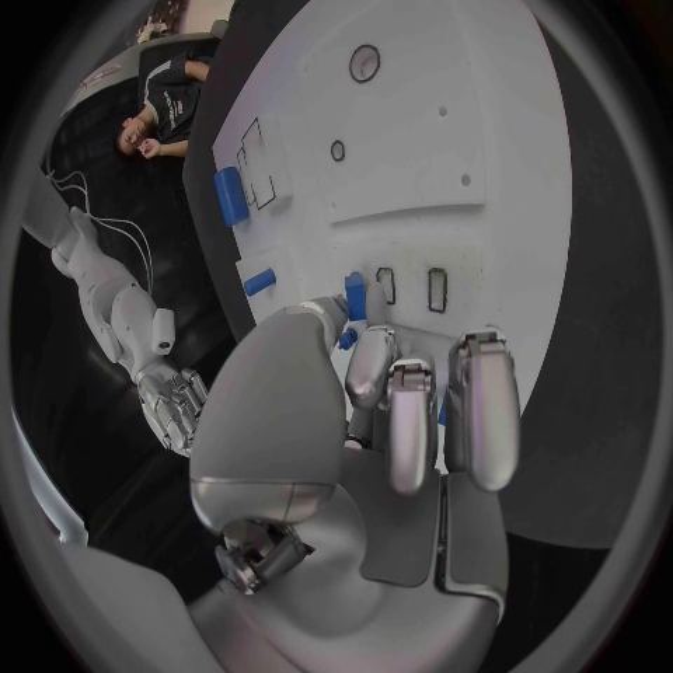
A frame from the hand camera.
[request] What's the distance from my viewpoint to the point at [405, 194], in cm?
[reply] 10 cm from the camera.
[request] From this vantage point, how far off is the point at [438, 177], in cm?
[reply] Around 8 cm.
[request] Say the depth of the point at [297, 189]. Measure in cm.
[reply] 15 cm, roughly.
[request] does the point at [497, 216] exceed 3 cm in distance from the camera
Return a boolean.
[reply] true
